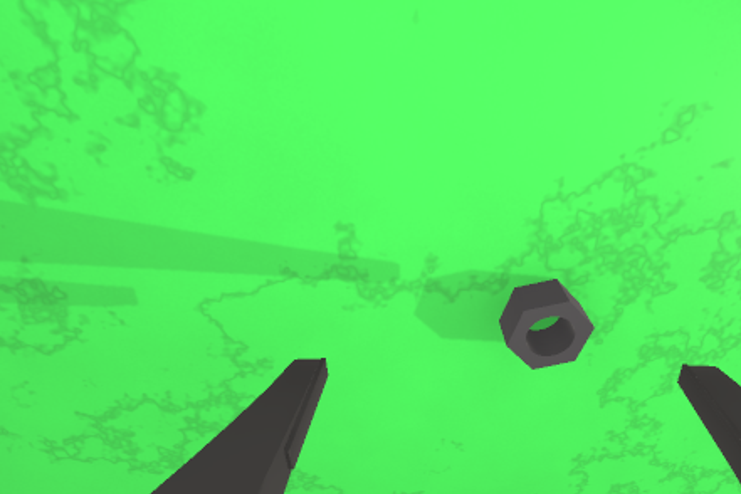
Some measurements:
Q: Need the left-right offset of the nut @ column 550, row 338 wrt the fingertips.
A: 1.6 cm right
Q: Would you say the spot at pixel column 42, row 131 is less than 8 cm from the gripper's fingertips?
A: Nope
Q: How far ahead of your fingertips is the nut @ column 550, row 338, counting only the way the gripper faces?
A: ~2.2 cm
